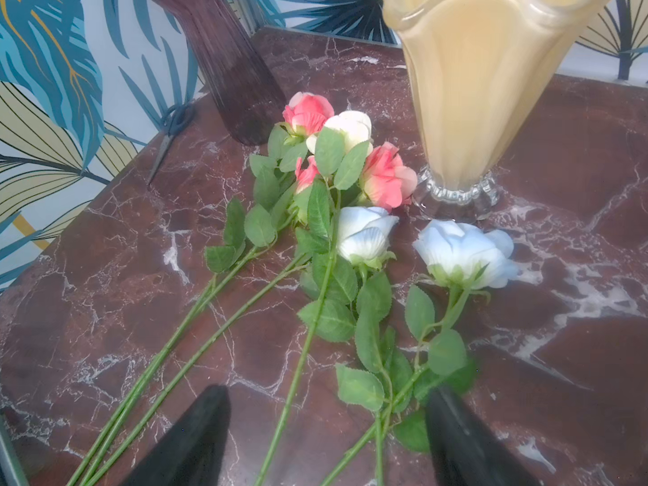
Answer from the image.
- gripper axis vs the green stem at [334, 254]: inside 2 inches? (Y/N)
- N
- I need the distance from the fingertips to the marble.
- 11.5 inches away.
- Need the left-right offset of the white rose at [453, 247] wrt the fingertips.
- 4.5 inches to the right to line up with the white rose at [453, 247].
- What left-right shift would put the TCP in line with the orange rose stem at [295, 266]?
- Probably 1.5 inches to the left.
